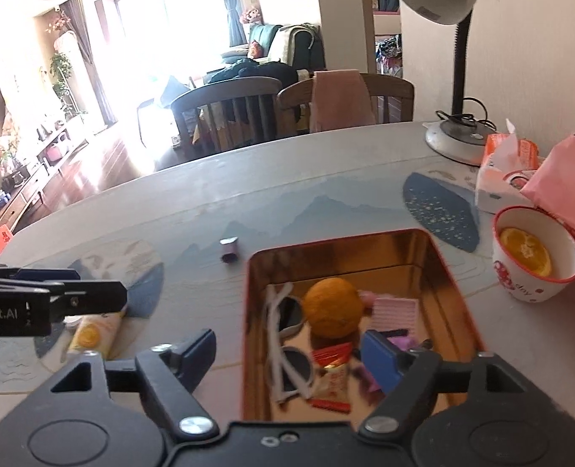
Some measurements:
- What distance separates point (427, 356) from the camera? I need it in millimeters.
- The depth is 83 mm.
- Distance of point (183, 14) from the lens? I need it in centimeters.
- About 351.8 cm.
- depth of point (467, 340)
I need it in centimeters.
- Point (467, 340) sits about 21.4 cm away.
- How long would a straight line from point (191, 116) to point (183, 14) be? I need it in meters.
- 3.756 m or so.
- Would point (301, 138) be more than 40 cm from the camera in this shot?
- yes
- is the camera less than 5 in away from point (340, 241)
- no
